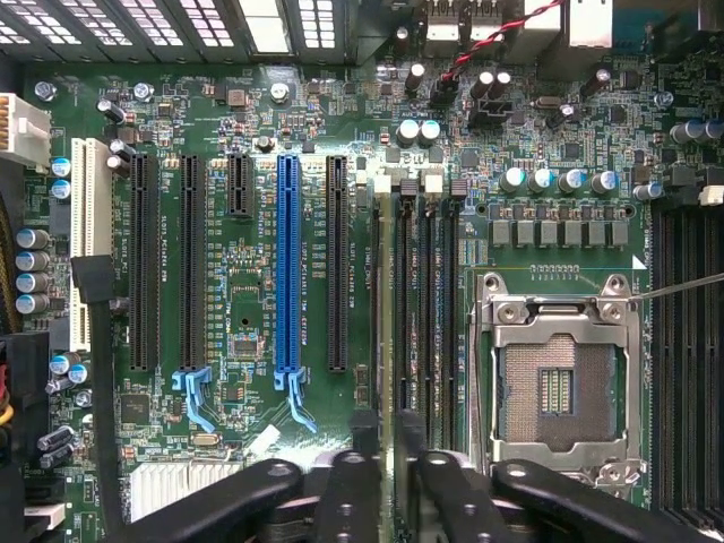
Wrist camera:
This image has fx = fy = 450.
Q: Distance of the spot at pixel <109, 31> from the lens? (Unit: centimeters) No need to be exact. Say it as you would aloud.
A: Seventeen centimetres
Q: What's the distance from my viewpoint to the spot at pixel <411, 130>? (Unit: centimeters) No need to be exact. Say it as you would aloud.
A: Nineteen centimetres
Q: How far back from the lens is the spot at pixel <665, 465>? (Unit: centimeters) No need to be exact. Say it as you would aloud.
A: Nineteen centimetres
Q: Range to the spot at pixel <95, 420>? (Unit: centimeters) No need to be exact. Say it as you would aloud.
A: Eighteen centimetres
